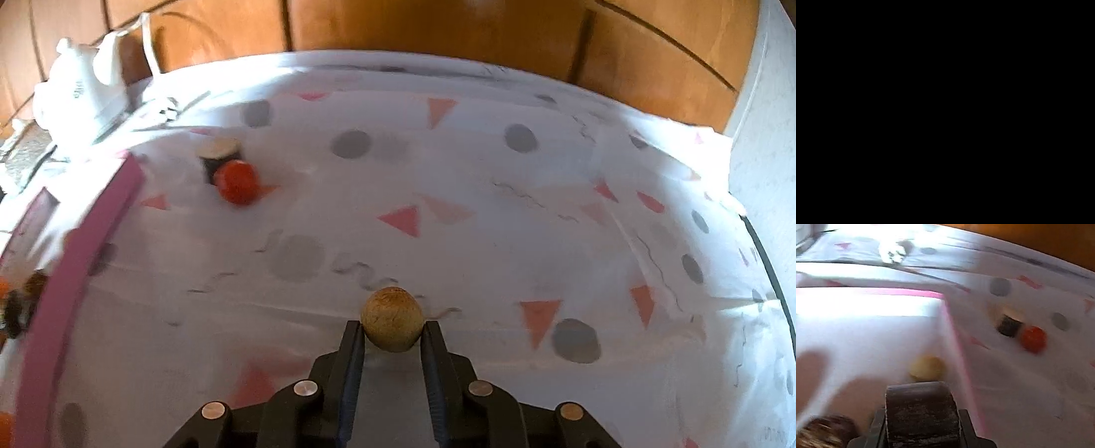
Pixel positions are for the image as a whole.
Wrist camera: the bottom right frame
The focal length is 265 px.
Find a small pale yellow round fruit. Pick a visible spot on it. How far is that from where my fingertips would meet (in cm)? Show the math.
Where the fingertips would meet: pixel (920, 414), depth: about 13.1 cm
Small pale yellow round fruit: pixel (926, 368), depth: about 21.1 cm
Ahead = object depth - fingertip depth = 21.1 - 13.1 = 8.0 cm
Right of the fingertips: about 0.5 cm
Down from the fingertips: about -1.7 cm
Straight-line distance = sqrt(ahead^2 + right^2 + down^2) = sqrt(8.0^2 + 0.5^2 + (-1.7)^2) = 8.2 cm
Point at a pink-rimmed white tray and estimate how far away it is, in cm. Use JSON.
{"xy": [854, 294], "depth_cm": 25.9}
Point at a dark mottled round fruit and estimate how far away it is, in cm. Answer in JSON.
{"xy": [824, 436], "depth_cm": 15.0}
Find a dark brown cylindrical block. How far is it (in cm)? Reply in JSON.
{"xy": [923, 421], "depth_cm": 9.9}
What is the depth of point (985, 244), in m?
0.451
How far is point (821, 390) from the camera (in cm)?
20.1
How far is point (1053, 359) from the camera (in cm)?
28.4
